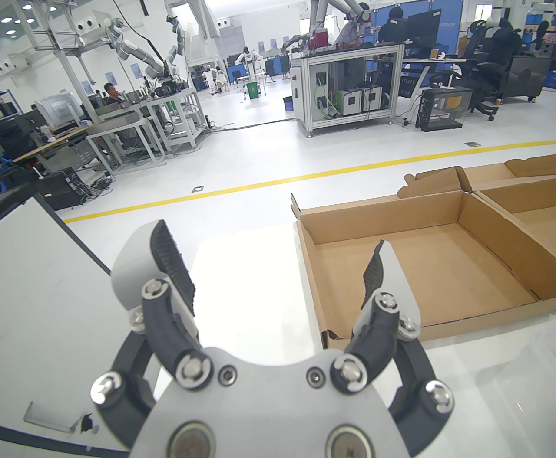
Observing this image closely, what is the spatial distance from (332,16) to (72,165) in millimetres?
5635

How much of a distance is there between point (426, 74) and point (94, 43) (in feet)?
16.267

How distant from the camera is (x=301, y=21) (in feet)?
17.113

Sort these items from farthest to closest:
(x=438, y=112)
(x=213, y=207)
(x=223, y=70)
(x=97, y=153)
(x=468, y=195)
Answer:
1. (x=223, y=70)
2. (x=97, y=153)
3. (x=438, y=112)
4. (x=213, y=207)
5. (x=468, y=195)

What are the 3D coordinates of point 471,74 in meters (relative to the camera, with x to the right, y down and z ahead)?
(2.690, -2.089, 2.471)

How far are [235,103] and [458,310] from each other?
658.7 centimetres

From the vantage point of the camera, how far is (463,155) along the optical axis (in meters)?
1.897

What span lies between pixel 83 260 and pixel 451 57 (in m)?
4.293

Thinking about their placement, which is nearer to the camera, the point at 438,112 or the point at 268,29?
the point at 438,112

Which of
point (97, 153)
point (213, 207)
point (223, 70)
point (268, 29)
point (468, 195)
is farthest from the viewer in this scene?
point (223, 70)

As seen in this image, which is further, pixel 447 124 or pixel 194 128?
pixel 194 128

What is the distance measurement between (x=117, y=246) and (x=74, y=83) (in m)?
3.054

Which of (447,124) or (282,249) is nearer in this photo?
(282,249)

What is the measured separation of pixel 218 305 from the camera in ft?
1.166

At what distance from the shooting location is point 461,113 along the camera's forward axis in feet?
7.626

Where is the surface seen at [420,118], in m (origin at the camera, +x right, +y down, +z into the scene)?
(1.858, -1.398, 2.461)

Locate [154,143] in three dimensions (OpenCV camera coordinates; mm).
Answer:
(-1897, -1438, 3346)

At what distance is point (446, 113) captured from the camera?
2327 millimetres

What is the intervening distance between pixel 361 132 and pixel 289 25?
4.983m

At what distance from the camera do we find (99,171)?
135.33 inches

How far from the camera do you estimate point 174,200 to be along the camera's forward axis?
2.190 m

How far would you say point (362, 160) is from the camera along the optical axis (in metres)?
2.143

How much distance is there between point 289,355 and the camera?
279 millimetres
